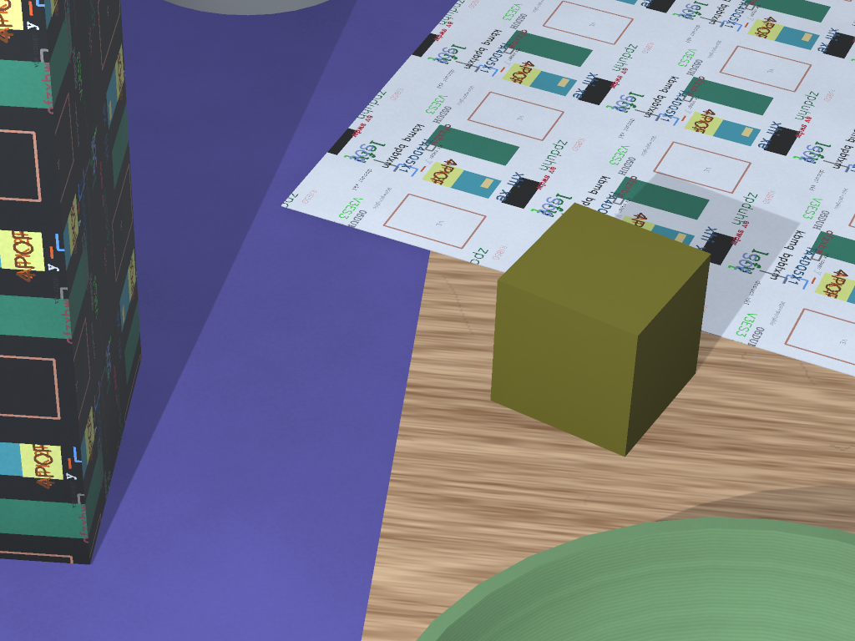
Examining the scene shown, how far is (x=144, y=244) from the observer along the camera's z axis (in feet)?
1.919

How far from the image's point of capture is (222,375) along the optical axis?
548 millimetres

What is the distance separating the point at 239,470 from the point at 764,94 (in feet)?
0.646

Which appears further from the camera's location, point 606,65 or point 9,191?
point 606,65

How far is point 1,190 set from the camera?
44.0 cm

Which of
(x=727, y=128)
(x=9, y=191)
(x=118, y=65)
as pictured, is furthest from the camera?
(x=727, y=128)

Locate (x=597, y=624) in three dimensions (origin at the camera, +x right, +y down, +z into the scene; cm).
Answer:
(3.2, 5.7, 45.4)

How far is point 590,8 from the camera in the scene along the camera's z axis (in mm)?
672

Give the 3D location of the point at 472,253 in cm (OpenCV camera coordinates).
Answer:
(1.1, -1.6, 58.3)

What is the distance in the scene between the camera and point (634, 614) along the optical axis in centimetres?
45.6

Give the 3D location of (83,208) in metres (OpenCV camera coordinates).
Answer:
(-0.066, -0.021, 0.465)

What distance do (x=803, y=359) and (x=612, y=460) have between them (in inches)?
2.28

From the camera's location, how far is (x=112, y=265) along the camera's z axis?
0.502m

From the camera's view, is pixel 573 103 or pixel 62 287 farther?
pixel 573 103

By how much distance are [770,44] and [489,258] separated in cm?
12.6

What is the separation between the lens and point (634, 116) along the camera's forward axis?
631mm

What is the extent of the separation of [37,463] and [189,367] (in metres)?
0.074

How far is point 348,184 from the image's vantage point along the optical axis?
604 mm

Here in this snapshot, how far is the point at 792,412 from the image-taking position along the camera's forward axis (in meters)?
0.541

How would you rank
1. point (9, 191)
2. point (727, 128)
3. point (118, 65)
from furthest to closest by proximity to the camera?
point (727, 128) → point (118, 65) → point (9, 191)

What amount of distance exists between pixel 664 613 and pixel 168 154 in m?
0.215

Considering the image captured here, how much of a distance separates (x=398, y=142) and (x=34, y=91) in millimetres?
202
